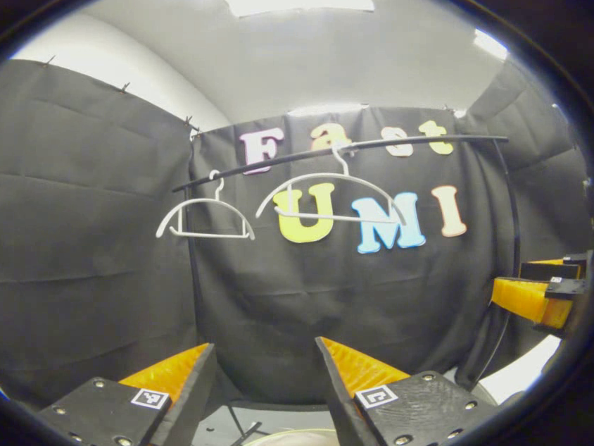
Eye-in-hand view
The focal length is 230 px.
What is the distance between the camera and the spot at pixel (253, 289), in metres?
1.049
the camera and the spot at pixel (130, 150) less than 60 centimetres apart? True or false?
False
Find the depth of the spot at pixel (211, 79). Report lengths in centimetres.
223.1
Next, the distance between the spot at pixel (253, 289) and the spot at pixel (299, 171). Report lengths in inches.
29.6
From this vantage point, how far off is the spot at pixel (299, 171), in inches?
47.9
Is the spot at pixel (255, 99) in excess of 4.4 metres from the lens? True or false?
False
